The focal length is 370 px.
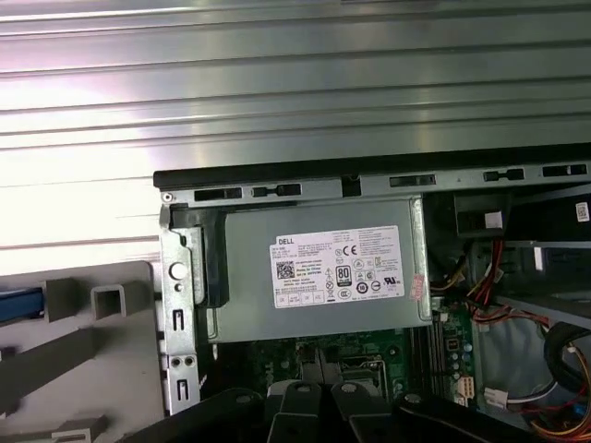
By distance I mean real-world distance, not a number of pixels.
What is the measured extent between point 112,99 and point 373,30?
0.28 metres

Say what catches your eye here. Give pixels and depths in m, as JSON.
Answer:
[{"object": "disk", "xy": [18, 303], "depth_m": 0.298}, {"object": "grey fixture", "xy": [121, 370], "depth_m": 0.360}]

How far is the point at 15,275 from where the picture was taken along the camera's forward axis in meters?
0.36

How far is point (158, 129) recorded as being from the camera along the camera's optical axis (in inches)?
14.86

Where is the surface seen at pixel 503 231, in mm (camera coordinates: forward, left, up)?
(221, -127, -3)

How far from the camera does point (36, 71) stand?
0.38 meters

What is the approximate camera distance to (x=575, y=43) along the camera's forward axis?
391 millimetres

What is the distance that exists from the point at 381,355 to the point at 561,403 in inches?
7.49

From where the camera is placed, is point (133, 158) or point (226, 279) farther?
point (133, 158)

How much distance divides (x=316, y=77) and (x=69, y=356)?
1.173ft

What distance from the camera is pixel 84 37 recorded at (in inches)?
14.98

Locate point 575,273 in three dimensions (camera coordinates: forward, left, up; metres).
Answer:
(0.355, -0.276, -0.047)

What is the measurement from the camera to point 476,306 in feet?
1.06

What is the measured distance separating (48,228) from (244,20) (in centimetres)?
29.7

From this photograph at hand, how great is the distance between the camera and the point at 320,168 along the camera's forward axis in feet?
0.68

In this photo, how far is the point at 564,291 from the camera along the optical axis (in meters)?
0.32

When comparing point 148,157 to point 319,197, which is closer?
point 319,197

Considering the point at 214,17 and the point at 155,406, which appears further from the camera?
the point at 214,17
